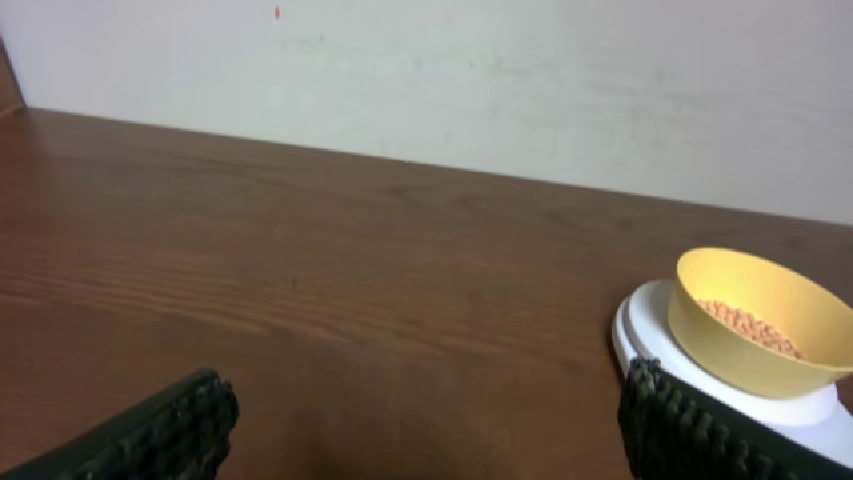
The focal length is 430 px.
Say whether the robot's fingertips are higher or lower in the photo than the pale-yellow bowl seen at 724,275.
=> The robot's fingertips are lower in the photo.
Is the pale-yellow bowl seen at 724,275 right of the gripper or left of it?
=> To bring the tool in line with the pale-yellow bowl seen at 724,275, nudge it right.
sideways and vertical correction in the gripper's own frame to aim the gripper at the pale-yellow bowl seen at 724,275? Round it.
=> To line the gripper up with the pale-yellow bowl seen at 724,275 in its own frame, it should move 23 cm right and 10 cm down.
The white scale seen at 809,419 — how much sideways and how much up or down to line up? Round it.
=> Pointing the fingers straight at the white scale seen at 809,419 calls for a shift of 25 cm right and 15 cm down.
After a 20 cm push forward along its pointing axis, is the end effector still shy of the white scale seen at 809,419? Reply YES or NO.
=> NO
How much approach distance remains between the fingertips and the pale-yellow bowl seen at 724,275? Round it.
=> The forward distance from the fingertips along the approach axis to the pale-yellow bowl seen at 724,275 is 22 cm.
